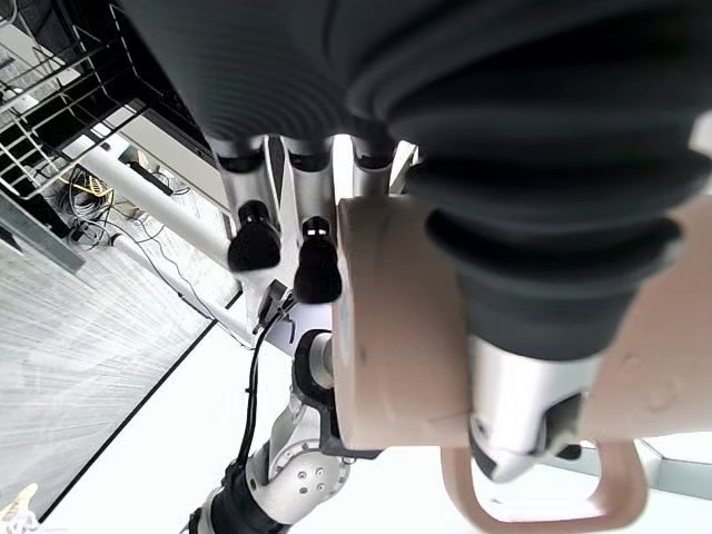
range to the point at (363, 121) - 87 mm
the point at (628, 468) vs the point at (32, 309) closest - the point at (628, 468)
range the point at (183, 29) to the point at (411, 362) - 94 mm
